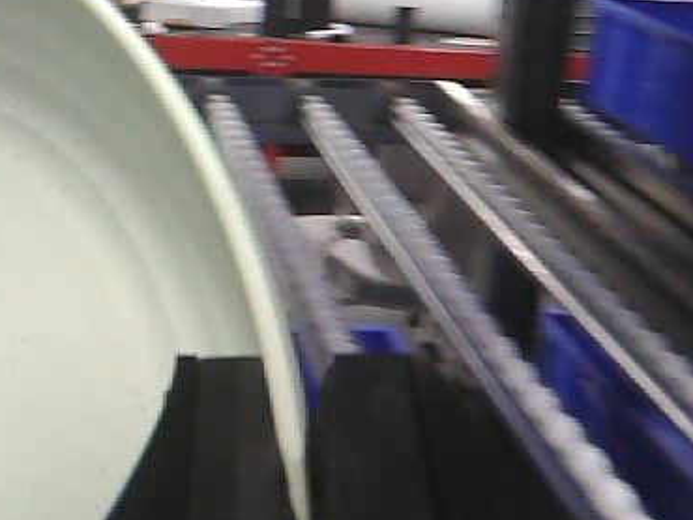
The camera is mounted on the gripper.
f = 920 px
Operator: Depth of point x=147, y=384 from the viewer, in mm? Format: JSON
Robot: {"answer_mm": 157}
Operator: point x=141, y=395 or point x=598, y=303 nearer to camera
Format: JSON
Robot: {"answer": "point x=141, y=395"}
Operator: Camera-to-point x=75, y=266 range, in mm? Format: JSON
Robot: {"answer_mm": 163}
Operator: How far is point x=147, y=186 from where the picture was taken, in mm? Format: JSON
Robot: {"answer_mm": 149}
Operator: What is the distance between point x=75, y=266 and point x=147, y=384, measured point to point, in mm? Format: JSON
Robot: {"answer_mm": 25}
